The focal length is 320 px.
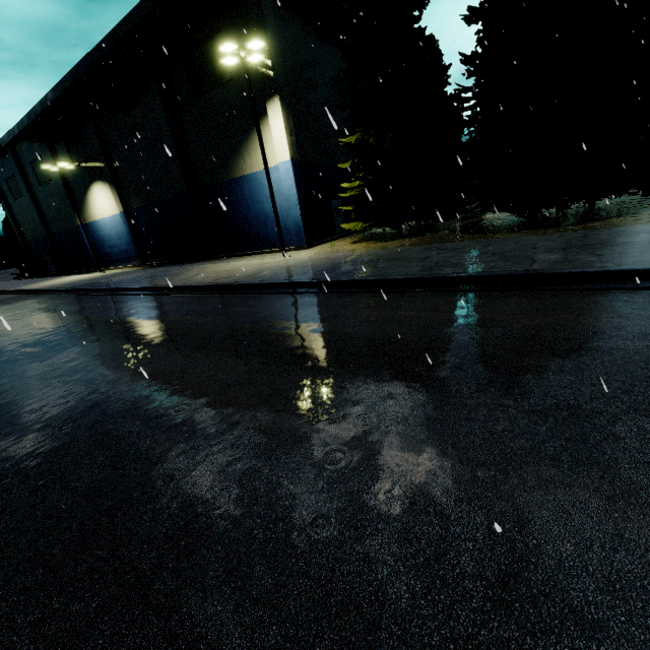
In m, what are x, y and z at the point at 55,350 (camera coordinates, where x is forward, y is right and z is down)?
(8.58, -7.12, 0.68)

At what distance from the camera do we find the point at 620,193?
13875 mm

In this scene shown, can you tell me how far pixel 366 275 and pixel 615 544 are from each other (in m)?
7.98

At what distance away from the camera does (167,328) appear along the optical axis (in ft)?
28.8

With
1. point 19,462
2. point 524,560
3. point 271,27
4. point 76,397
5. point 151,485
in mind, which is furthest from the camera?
point 271,27

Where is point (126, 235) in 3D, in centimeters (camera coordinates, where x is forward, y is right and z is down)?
(3228, -1972, -893)

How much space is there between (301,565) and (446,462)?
4.77ft

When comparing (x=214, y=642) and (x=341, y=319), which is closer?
(x=214, y=642)

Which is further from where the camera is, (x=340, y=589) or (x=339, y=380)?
(x=339, y=380)

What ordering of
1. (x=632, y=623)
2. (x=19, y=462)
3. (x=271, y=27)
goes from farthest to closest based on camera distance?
(x=271, y=27) > (x=19, y=462) > (x=632, y=623)

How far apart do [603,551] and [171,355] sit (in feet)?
22.3

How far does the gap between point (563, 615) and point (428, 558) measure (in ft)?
2.37

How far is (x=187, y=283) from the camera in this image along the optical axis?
14008 millimetres

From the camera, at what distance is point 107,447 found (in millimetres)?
3988

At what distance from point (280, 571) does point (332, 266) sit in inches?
412

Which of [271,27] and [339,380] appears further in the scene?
[271,27]

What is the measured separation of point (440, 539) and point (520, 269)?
6.76 metres

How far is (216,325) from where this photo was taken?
8.22m

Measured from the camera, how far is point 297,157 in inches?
768

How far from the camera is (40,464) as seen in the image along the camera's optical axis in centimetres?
389

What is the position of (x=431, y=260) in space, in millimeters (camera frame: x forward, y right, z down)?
(9930, 3243, -1970)

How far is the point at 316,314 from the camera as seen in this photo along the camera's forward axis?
7.66 meters

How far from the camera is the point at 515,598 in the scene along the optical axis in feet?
6.11
